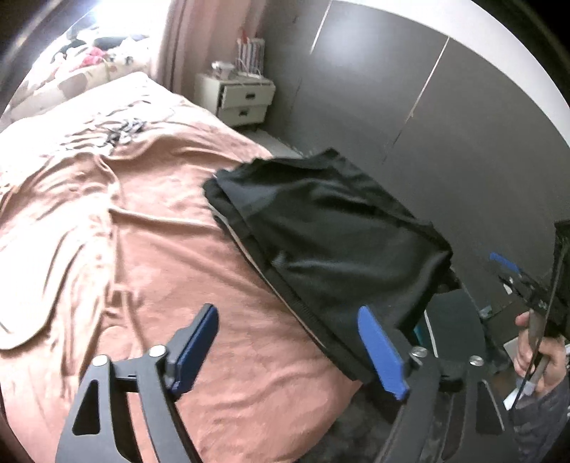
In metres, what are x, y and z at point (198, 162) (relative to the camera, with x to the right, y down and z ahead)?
(-0.190, -0.179, 0.415)

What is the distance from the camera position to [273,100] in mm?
1287

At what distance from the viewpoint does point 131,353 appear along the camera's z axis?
7.44 inches

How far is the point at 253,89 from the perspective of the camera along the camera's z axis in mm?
1077

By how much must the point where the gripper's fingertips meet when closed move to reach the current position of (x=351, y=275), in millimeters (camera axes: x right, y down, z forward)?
(74, -2, 110)

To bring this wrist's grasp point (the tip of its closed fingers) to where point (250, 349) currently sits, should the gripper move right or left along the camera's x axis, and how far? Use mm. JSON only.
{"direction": "left", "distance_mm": 44}

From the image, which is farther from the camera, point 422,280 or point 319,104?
point 319,104

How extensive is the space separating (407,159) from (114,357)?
1.260 m

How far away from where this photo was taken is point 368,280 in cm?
23.8

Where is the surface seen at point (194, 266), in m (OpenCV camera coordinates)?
(-0.128, 0.027, 0.282)

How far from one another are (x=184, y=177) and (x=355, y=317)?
15.18 inches

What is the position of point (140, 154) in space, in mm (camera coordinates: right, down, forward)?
(-317, -199, 364)

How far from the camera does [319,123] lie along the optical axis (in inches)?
45.82

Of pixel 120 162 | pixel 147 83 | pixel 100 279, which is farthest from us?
pixel 147 83

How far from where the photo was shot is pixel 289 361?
0.797 ft

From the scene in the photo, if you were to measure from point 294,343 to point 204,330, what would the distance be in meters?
0.198

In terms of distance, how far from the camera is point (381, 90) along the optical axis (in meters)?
0.823

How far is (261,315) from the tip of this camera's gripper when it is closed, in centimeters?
15.3

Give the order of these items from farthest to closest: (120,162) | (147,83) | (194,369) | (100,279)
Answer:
(147,83), (120,162), (100,279), (194,369)

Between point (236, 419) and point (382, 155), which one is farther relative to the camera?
point (382, 155)

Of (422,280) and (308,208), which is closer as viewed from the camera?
(422,280)

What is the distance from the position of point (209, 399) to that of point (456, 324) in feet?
3.438

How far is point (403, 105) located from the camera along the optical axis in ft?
2.606

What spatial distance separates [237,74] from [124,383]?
1517 mm

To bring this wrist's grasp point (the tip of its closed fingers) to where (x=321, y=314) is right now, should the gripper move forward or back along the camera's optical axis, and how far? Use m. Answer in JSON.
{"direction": "forward", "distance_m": 0.080}

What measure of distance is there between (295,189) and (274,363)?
0.772 feet

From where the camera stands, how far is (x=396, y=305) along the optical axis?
0.215m
